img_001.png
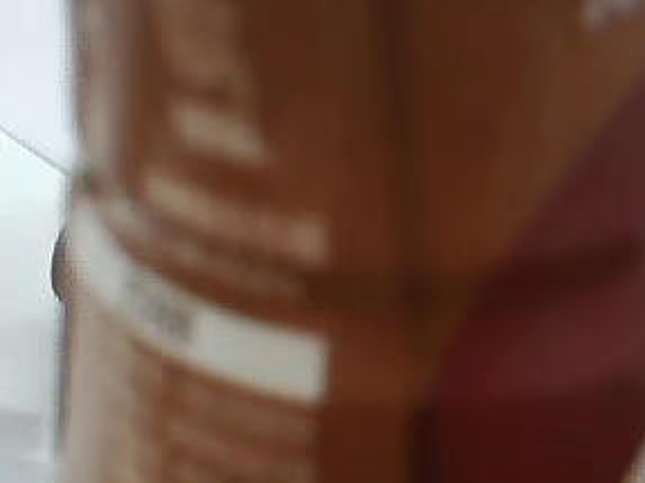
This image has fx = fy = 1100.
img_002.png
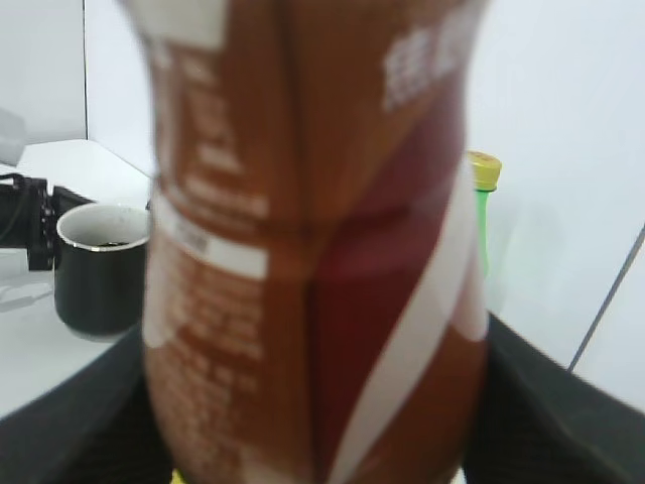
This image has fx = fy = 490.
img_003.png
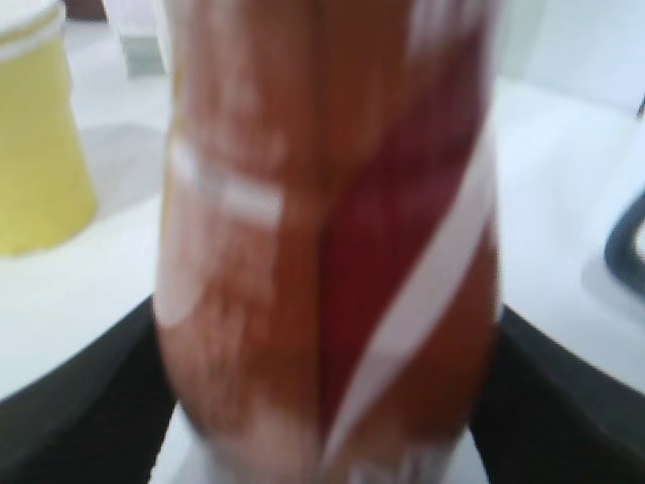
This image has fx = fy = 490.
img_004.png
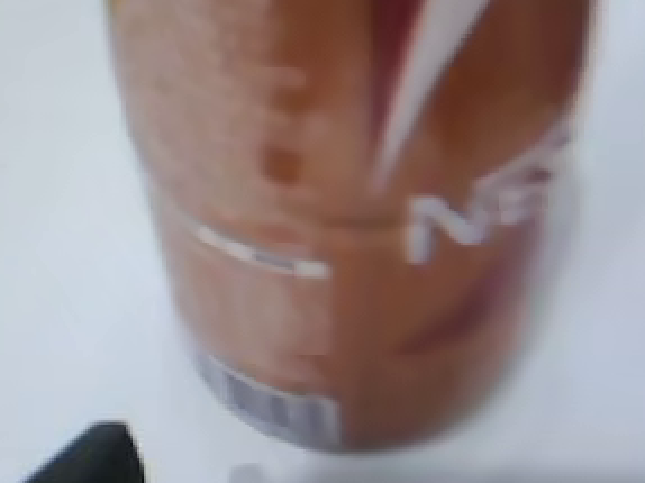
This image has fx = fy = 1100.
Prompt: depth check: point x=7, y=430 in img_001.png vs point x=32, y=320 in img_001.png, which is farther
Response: point x=32, y=320 in img_001.png

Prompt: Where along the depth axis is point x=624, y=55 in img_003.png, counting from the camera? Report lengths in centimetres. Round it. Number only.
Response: 29

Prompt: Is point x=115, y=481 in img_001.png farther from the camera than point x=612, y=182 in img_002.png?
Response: No

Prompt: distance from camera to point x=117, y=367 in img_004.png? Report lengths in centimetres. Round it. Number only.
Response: 19

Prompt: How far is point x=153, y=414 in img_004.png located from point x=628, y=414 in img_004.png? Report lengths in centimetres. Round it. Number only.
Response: 8

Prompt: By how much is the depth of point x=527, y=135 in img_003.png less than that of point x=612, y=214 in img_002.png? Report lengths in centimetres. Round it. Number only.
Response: 14

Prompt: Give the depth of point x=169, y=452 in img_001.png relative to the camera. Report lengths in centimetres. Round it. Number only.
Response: 7

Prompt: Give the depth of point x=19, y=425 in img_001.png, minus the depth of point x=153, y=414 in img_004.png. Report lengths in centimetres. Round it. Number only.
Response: 36

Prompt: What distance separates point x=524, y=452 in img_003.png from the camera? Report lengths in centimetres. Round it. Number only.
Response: 9

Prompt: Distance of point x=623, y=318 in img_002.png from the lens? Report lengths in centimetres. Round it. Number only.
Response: 43

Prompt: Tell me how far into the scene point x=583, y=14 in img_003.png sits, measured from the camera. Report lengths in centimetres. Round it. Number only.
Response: 29

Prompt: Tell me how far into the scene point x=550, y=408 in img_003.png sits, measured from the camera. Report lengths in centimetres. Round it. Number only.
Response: 8

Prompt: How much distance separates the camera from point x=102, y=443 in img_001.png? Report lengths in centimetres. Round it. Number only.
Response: 7

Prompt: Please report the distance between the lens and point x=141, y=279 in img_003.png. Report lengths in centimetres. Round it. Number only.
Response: 19

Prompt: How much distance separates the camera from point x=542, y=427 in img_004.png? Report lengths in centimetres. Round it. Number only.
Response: 18

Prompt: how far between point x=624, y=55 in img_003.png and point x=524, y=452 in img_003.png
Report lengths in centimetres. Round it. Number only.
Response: 29

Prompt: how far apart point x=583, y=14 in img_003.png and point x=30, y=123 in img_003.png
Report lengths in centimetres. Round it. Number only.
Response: 29

